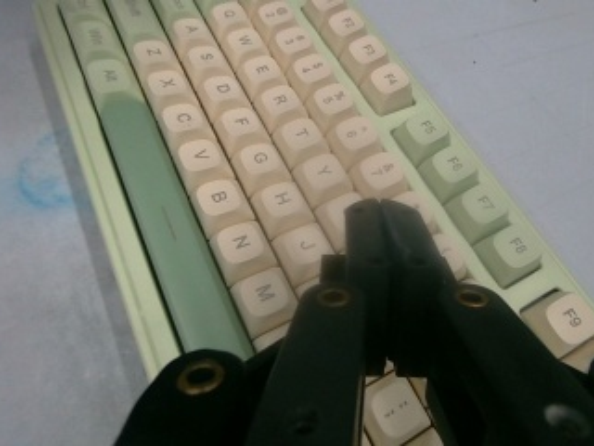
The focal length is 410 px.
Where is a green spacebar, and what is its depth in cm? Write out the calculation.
Position in the image: (208, 327)
Opposite edges: (144, 240), (195, 219)
Apparent size = √((195 − 144)² + (240 − 219)²) = 55 px
True size ≈ 1.7 cm
Distance from the camera = focal length × true size / apparent size = 410 × 1.7 / 55 = 12.7 cm
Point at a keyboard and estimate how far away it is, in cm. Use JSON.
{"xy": [255, 118], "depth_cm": 15.6}
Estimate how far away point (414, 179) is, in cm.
15.5
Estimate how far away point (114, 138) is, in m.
0.144
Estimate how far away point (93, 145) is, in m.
0.147
